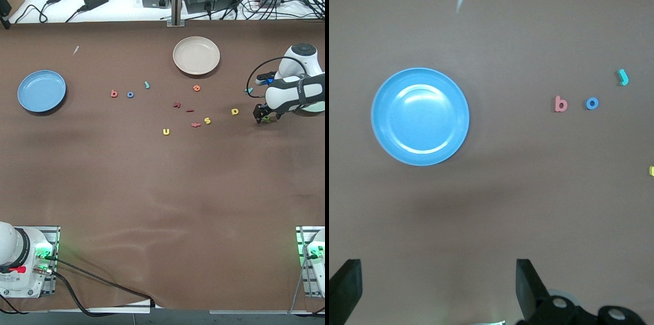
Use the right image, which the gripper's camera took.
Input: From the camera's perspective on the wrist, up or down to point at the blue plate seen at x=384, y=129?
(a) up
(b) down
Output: a
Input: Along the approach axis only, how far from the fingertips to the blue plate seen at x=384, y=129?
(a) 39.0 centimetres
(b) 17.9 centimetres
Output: a
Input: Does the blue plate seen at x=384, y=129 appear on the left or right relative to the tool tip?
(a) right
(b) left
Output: b
